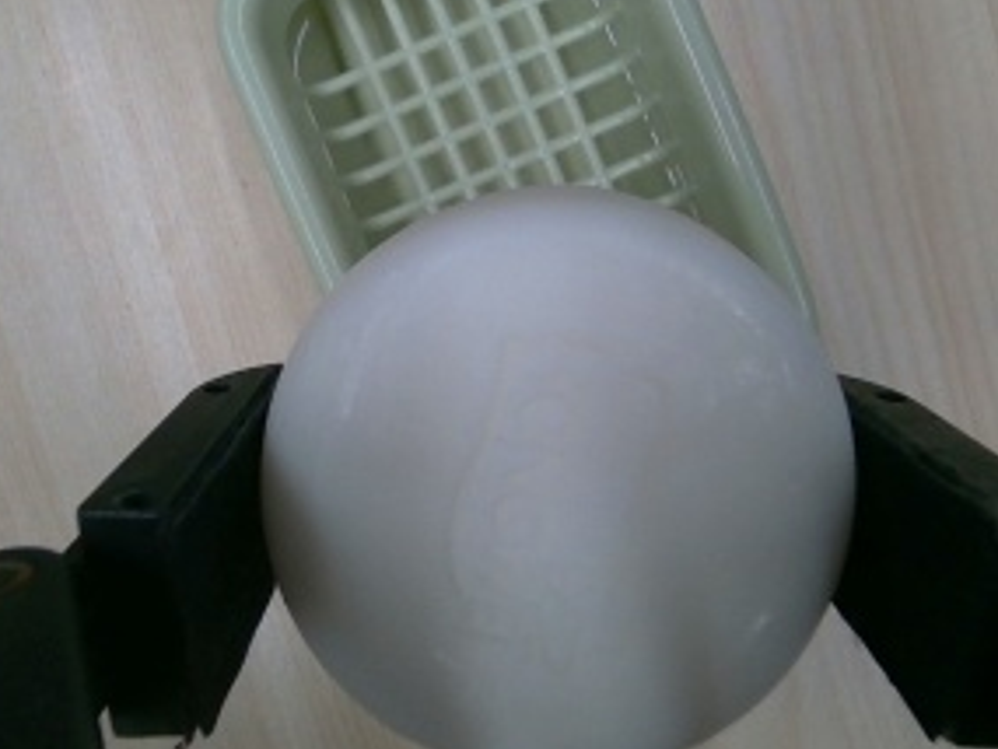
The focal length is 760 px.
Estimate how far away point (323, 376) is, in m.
0.074
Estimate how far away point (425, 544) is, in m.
0.072
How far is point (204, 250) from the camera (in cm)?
17.4
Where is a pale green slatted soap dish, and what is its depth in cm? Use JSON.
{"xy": [463, 68], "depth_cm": 15.9}
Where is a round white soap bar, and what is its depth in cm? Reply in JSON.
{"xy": [562, 442], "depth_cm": 6.9}
